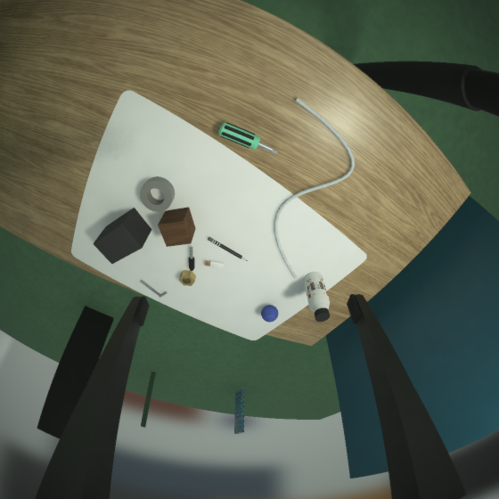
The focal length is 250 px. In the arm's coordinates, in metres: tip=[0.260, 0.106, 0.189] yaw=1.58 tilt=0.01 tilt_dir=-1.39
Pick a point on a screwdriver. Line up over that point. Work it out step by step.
Screwdriver: pixel (243, 137)
Where the gripper would land: (248, 148)
Error right in the image ≈ -0.007 m
Error up in the image ≈ 0.019 m
Image right, in the arm's axes = (cos(yaw), sin(yaw)) = (cos(1.58), sin(1.58)) = (-0.009, 1.000)
Image up, in the arm's axes = (-sin(yaw), cos(yaw)) = (-1.000, -0.009)
Move = error right * image right + error up * image up = -0.007 * (-0.009, 1.000) + 0.019 * (-1.000, -0.009) = (-0.019, -0.007) m
New position = tip + move = (0.260, 0.106) + (-0.019, -0.007) = (0.241, 0.099) m
Length of the move = sqrt((-0.019)^2 + (-0.007)^2) = 0.02025 m
Lined up before moving (within 0.02 m)? 0.02025 >= 0.02, so no
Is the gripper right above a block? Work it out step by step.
Block: pixel (177, 226)
Where the gripper would land: (248, 148)
Error right in the image ≈ -0.119 m
Error up in the image ≈ -0.120 m
Image right, in the arm's axes = (cos(yaw), sin(yaw)) = (cos(1.58), sin(1.58)) = (-0.009, 1.000)
Image up, in the arm's axes = (-sin(yaw), cos(yaw)) = (-1.000, -0.009)
Move = error right * image right + error up * image up = -0.119 * (-0.009, 1.000) + (-0.120) * (-1.000, -0.009) = (0.121, -0.118) m
New position = tip + move = (0.260, 0.106) + (0.121, -0.118) = (0.381, -0.012) m
Length of the move = sqrt(0.121^2 + (-0.118)^2) = 0.169 m
Lined up (within 0.02 m)? 0.169 >= 0.02, so no
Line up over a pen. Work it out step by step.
Pen: pixel (225, 249)
Where the gripper would land: (248, 148)
Error right in the image ≈ -0.045 m
Error up in the image ≈ -0.200 m
Image right, in the arm's axes = (cos(yaw), sin(yaw)) = (cos(1.58), sin(1.58)) = (-0.009, 1.000)
Image up, in the arm's axes = (-sin(yaw), cos(yaw)) = (-1.000, -0.009)
Move = error right * image right + error up * image up = -0.045 * (-0.009, 1.000) + (-0.200) * (-1.000, -0.009) = (0.200, -0.043) m
New position = tip + move = (0.260, 0.106) + (0.200, -0.043) = (0.460, 0.063) m
Length of the move = sqrt(0.200^2 + (-0.043)^2) = 0.205 m
Lined up before moving (within 0.02 m)? 0.205 >= 0.02, so no
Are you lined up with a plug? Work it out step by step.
Plug: pixel (214, 264)
Where the gripper would land: (248, 148)
Error right in the image ≈ -0.071 m
Error up in the image ≈ -0.239 m
Image right, in the arm's axes = (cos(yaw), sin(yaw)) = (cos(1.58), sin(1.58)) = (-0.009, 1.000)
Image up, in the arm's axes = (-sin(yaw), cos(yaw)) = (-1.000, -0.009)
Move = error right * image right + error up * image up = -0.071 * (-0.009, 1.000) + (-0.239) * (-1.000, -0.009) = (0.240, -0.069) m
New position = tip + move = (0.260, 0.106) + (0.240, -0.069) = (0.500, 0.037) m
Length of the move = sqrt(0.240^2 + (-0.069)^2) = 0.250 m
Lined up (within 0.02 m)? 0.250 >= 0.02, so no
